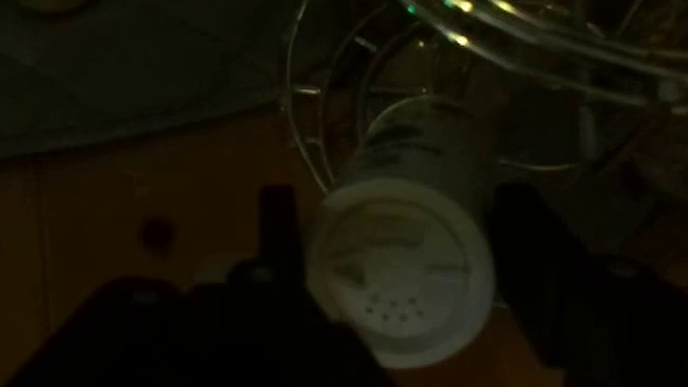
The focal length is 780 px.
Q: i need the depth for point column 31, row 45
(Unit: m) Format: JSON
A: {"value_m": 0.317}
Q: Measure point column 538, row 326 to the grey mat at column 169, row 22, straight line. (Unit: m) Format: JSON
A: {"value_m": 0.232}
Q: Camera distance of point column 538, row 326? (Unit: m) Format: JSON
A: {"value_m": 0.149}
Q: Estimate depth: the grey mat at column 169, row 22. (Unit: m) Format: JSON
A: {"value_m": 0.328}
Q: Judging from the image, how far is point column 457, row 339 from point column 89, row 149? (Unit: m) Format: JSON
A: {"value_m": 0.196}
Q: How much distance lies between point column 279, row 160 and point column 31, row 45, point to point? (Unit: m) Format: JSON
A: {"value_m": 0.118}
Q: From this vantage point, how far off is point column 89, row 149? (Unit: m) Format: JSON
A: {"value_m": 0.305}
